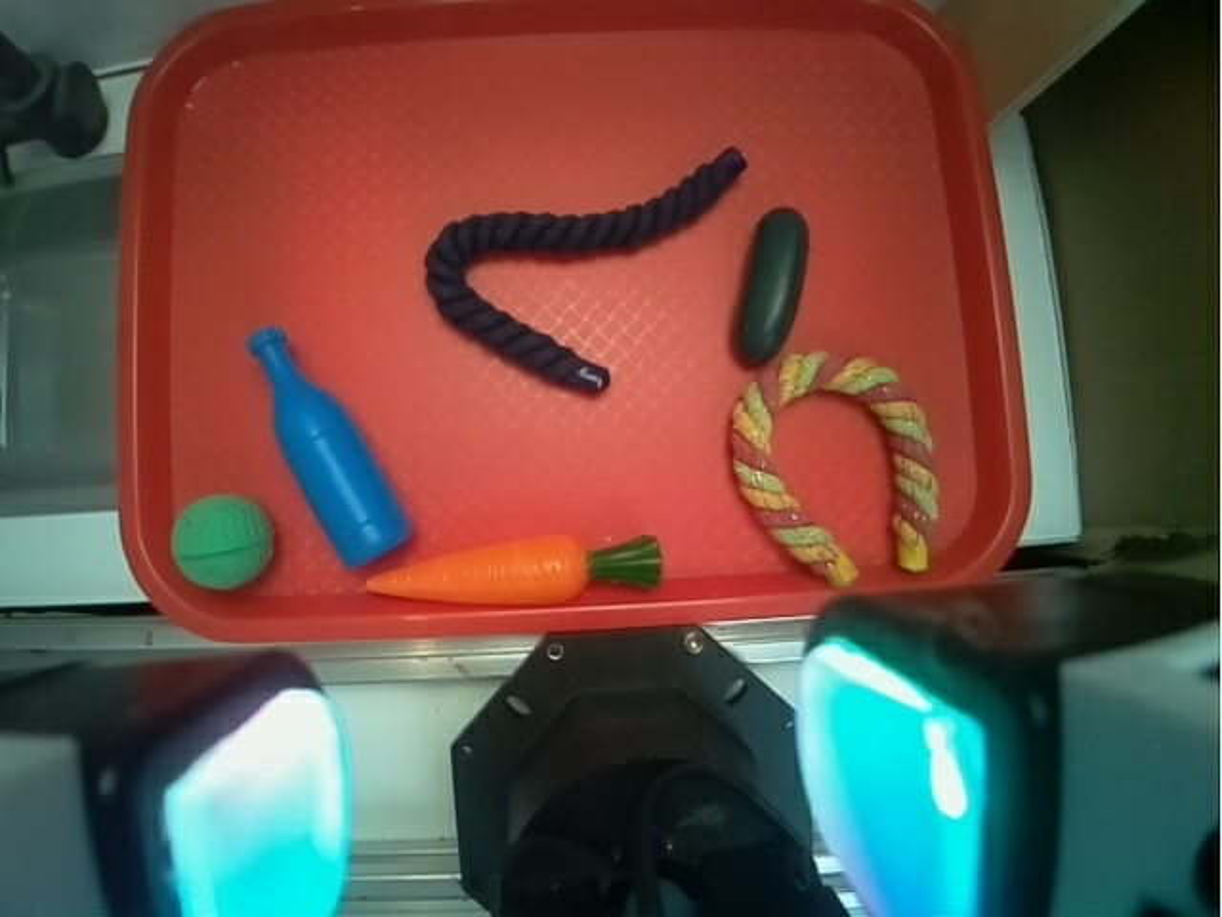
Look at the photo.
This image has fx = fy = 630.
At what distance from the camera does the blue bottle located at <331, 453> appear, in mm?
approx. 249 mm

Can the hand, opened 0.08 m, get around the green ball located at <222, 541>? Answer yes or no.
yes

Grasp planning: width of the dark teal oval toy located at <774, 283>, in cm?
approx. 2.4 cm

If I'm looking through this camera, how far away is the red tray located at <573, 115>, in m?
approx. 0.274 m

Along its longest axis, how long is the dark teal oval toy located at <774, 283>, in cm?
approx. 6.7 cm

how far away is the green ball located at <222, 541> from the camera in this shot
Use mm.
approx. 250 mm

